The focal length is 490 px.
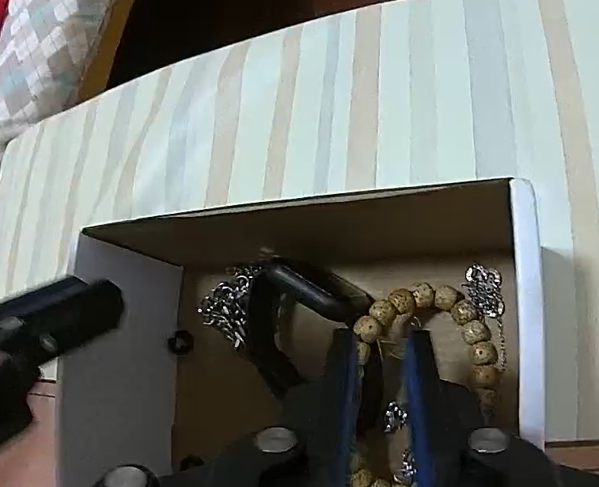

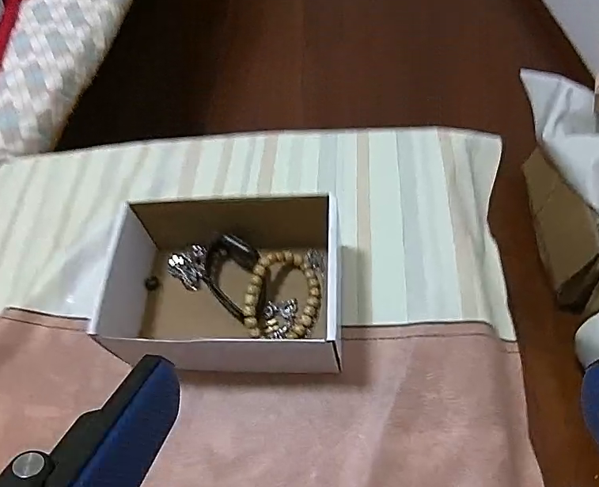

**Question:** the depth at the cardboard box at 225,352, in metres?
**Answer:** 0.339 metres

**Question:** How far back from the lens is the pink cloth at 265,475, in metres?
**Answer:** 0.333 metres

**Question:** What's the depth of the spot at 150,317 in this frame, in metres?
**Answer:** 0.415 metres

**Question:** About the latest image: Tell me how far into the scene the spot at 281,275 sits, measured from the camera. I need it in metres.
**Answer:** 0.420 metres

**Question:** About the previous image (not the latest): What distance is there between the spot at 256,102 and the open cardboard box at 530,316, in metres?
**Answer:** 0.200 metres

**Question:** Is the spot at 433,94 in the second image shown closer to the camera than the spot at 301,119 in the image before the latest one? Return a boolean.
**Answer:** false

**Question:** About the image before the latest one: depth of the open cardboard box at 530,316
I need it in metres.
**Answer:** 0.106 metres

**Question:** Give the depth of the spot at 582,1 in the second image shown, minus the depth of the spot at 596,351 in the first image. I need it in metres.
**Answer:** 0.845 metres

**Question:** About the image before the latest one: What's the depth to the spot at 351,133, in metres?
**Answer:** 0.228 metres

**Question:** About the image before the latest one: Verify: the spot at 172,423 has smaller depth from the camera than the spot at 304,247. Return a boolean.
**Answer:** false

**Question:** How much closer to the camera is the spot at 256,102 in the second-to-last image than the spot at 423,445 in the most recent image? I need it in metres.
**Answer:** 0.065 metres

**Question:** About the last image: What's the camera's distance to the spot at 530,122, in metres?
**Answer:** 1.074 metres

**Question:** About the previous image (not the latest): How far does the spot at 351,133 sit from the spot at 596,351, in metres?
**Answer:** 0.146 metres

